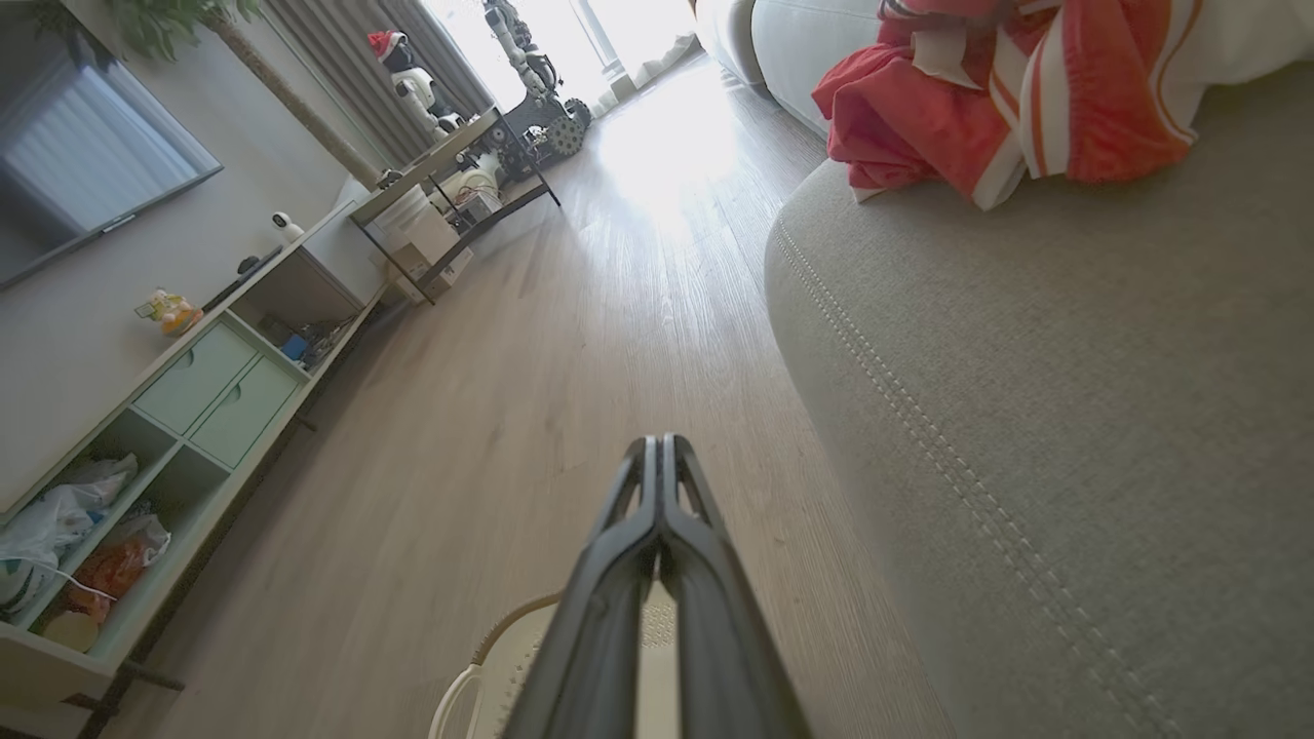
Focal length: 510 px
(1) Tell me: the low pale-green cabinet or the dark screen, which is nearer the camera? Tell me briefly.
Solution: The low pale-green cabinet is nearer.
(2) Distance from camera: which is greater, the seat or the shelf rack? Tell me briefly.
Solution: The shelf rack, I'd say.
